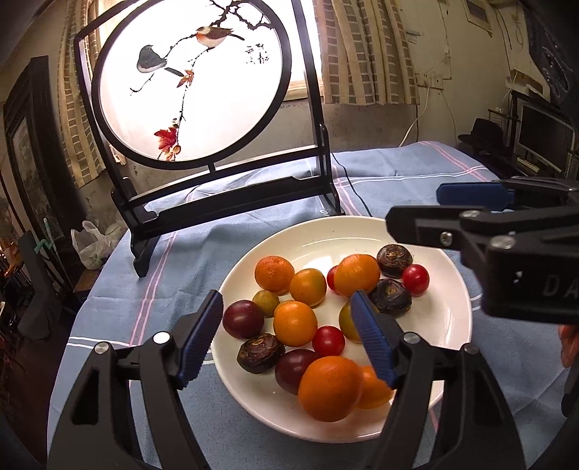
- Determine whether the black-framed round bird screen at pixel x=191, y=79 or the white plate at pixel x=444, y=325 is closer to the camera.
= white plate
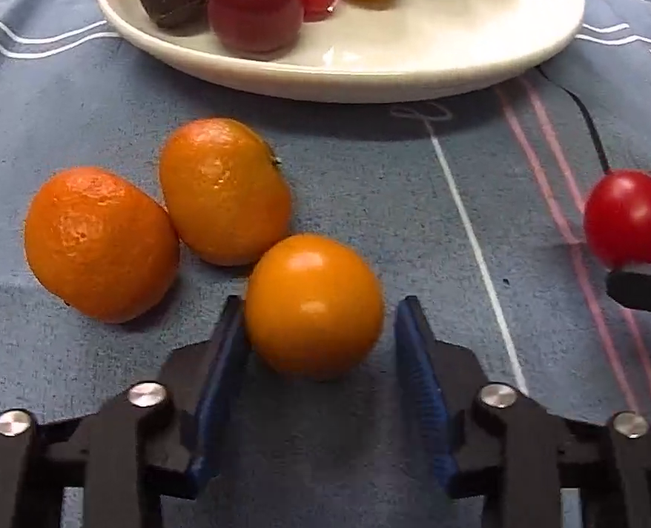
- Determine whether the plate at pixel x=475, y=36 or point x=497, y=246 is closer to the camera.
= point x=497, y=246
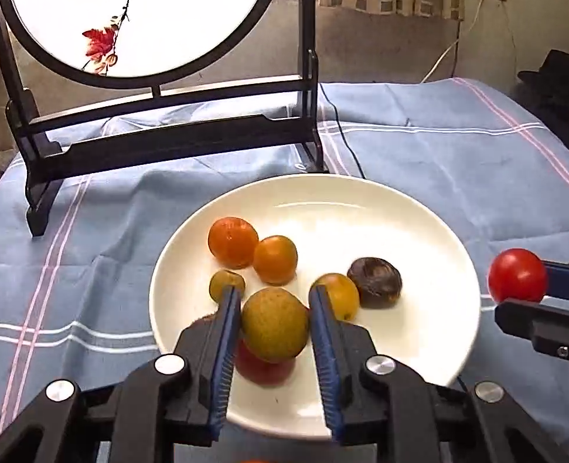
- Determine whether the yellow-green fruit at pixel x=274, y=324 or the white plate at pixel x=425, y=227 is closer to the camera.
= yellow-green fruit
